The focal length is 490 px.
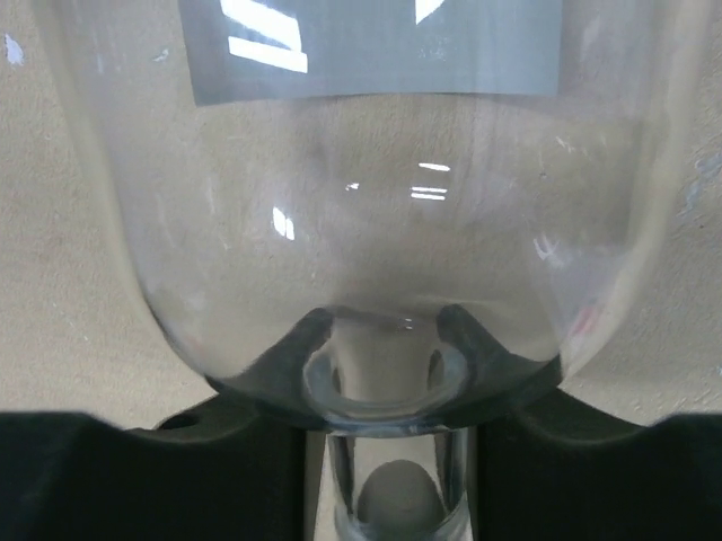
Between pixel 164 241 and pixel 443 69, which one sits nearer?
pixel 443 69

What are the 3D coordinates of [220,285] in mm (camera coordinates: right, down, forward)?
(-43, 5, 155)

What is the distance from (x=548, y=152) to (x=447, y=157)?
25 millimetres

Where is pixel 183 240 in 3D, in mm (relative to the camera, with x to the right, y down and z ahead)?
(-53, -9, 152)

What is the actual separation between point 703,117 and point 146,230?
0.514 feet

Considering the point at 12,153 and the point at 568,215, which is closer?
the point at 568,215

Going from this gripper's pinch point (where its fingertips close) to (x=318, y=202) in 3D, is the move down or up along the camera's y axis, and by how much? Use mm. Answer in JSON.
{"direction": "up", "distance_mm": 36}

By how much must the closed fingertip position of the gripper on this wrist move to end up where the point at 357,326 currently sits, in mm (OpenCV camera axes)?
(-11, -1, 1)

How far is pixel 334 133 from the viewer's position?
0.127 m

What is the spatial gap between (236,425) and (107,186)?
107 mm

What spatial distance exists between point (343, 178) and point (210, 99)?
0.133 ft

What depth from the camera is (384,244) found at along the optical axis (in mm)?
137

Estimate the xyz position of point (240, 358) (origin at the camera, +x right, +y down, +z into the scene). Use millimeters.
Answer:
(-40, 30, 166)

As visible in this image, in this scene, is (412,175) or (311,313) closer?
(412,175)

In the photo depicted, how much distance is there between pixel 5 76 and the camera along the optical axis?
0.472ft

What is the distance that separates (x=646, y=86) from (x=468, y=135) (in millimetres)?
43

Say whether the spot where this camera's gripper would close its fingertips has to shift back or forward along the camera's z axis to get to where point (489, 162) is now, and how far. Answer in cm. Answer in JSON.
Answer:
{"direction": "back", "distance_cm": 2.6}

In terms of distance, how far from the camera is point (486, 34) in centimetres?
11.2

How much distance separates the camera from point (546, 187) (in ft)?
0.406

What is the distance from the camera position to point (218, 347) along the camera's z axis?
0.166 meters

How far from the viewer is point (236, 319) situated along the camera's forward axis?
15.9 cm

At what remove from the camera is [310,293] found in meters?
0.149

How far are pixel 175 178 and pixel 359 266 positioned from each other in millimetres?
58

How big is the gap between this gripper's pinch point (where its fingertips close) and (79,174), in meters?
0.104

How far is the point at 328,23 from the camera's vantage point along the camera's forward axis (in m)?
0.117
